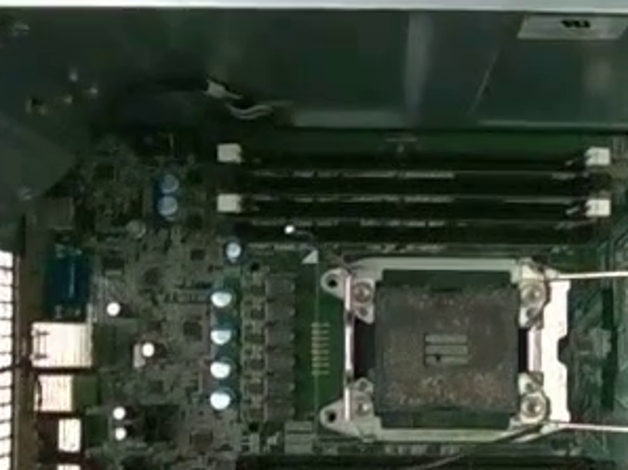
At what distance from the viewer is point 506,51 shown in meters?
0.247

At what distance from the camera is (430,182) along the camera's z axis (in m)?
0.349

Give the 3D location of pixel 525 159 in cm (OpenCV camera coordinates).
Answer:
(8.8, -3.1, 34.7)

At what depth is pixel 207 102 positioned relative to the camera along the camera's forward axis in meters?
0.328

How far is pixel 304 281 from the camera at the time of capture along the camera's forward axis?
0.349 meters

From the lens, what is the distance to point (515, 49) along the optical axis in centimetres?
24.6

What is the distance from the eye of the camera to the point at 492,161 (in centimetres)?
34.8

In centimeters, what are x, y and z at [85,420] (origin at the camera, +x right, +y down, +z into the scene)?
(-9.2, 7.5, 34.1)

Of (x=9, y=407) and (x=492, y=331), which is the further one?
(x=492, y=331)

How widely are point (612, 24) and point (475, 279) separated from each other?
0.475ft

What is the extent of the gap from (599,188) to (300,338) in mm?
136

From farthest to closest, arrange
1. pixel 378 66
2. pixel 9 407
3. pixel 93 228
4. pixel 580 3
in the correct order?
pixel 93 228 > pixel 9 407 > pixel 378 66 > pixel 580 3

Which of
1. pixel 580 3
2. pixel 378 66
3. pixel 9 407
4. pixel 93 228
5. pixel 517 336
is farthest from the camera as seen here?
pixel 93 228

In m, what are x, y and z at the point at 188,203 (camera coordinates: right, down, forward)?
(-0.051, -0.012, 0.357)

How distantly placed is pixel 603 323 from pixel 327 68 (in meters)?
0.161

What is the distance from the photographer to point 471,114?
0.327 metres

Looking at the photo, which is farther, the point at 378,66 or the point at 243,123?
the point at 243,123

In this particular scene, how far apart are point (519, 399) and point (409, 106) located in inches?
4.94

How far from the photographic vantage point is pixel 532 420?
32.9cm

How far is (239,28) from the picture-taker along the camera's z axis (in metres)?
0.228

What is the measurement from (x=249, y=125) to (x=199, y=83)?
48mm

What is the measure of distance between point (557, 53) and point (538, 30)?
0.022m
